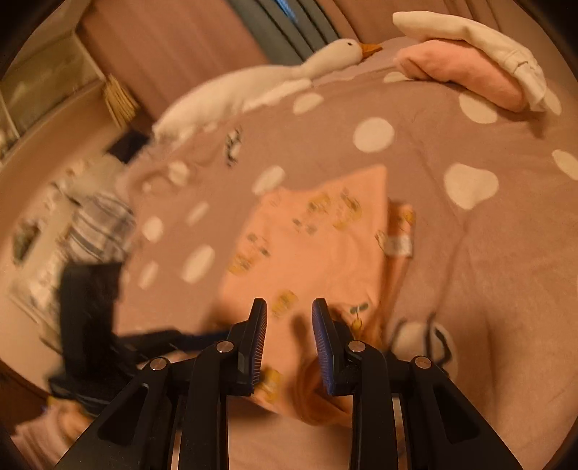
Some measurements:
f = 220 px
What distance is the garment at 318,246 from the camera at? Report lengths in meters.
Somewhere near 0.194 m.
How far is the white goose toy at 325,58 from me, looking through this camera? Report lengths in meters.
The camera is 0.552 m from the white goose toy at 325,58.
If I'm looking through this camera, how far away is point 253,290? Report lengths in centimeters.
The depth is 21.3 cm.
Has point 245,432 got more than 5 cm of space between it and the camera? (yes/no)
Yes.
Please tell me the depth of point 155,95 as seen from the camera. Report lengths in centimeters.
Roughly 103.7 cm.
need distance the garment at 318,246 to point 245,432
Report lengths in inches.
Close to 6.8 in.
